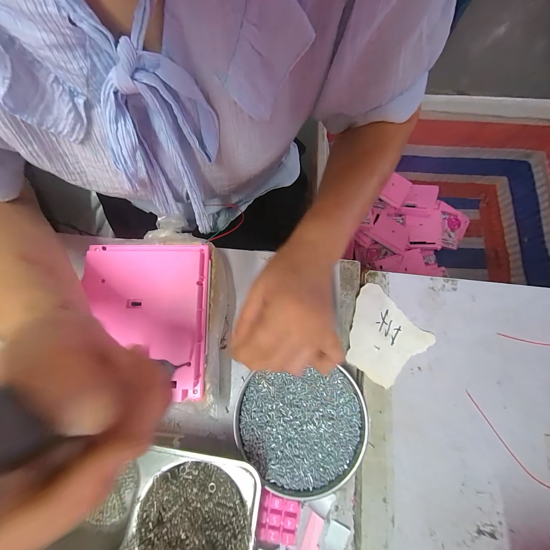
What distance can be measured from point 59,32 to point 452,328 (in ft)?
1.36

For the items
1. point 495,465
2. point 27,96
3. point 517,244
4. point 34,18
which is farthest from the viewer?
point 517,244

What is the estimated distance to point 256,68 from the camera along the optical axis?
18.1cm

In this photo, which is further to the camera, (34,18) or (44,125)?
(44,125)

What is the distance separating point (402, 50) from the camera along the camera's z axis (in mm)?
192

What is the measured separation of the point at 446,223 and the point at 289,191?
690 millimetres

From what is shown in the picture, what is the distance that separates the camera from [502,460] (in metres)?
0.25

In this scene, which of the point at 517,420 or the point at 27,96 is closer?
the point at 27,96

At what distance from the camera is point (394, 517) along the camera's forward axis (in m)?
0.24

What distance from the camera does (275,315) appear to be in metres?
0.18

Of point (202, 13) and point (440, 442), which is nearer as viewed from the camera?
point (202, 13)

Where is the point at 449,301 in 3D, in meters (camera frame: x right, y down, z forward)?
(0.210, 0.032, 0.291)

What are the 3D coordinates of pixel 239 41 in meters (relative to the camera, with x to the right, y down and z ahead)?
(-0.024, -0.158, 0.164)

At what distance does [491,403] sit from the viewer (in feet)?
0.87

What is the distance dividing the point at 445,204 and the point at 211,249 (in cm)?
110.0

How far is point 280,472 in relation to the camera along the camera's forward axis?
0.24 metres

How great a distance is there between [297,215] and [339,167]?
16.68 inches

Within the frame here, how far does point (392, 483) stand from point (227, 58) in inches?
15.88

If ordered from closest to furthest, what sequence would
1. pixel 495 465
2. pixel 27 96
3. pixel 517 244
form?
pixel 27 96
pixel 495 465
pixel 517 244

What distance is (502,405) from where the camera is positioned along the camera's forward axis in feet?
0.86

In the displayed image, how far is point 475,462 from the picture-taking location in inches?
9.89

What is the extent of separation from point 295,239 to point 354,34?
155 millimetres

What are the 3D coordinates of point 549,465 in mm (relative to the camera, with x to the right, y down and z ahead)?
(289, 200, 254)
